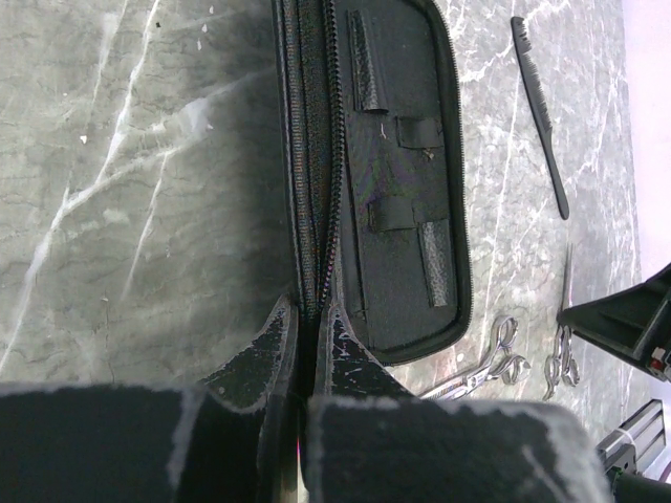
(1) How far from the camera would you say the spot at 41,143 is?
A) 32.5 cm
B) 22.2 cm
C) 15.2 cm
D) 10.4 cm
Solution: C)
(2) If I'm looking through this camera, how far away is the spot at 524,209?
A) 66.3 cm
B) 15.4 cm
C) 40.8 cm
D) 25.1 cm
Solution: C)
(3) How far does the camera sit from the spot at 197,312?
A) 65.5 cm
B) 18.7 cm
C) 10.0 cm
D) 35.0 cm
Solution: B)
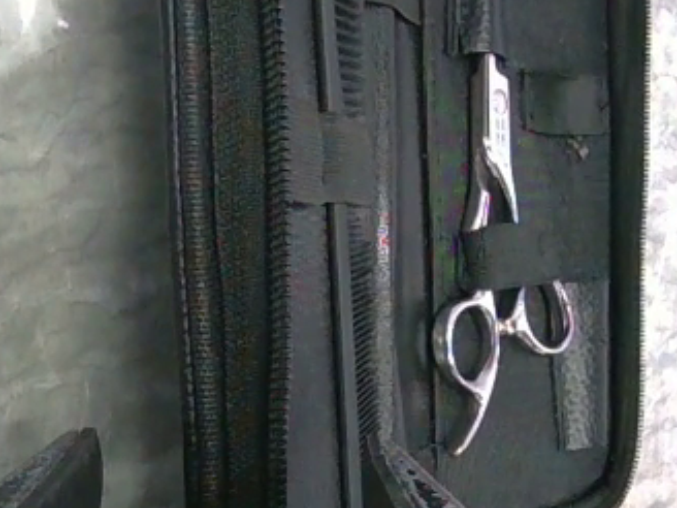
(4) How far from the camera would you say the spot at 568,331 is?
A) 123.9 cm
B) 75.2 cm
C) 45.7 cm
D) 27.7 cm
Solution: D)
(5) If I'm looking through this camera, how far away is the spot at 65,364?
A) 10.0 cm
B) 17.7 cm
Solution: B)
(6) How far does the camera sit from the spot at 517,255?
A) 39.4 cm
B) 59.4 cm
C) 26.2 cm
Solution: C)
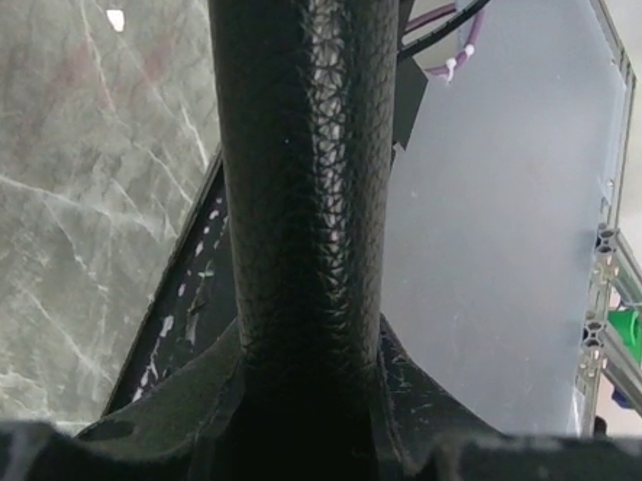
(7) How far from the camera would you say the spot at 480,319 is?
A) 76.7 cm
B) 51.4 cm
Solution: B)
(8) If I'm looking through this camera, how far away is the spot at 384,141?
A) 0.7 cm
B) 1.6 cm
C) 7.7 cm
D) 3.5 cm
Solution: C)
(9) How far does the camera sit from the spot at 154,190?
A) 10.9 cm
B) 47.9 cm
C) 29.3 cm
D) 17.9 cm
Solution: C)
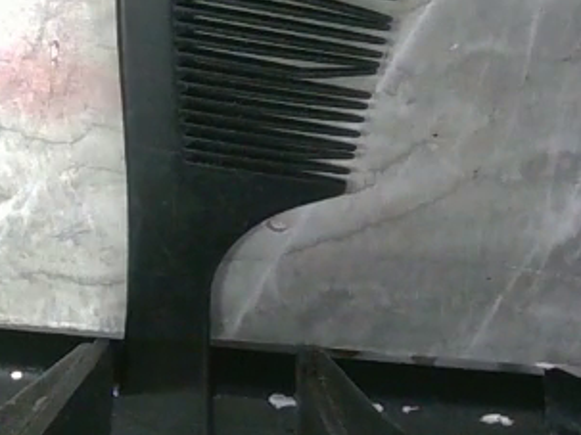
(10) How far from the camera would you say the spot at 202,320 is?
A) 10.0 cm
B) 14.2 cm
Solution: B)
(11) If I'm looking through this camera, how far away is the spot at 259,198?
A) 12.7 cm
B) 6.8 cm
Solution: A)
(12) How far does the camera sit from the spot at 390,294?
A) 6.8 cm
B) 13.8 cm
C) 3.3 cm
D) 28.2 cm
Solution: B)
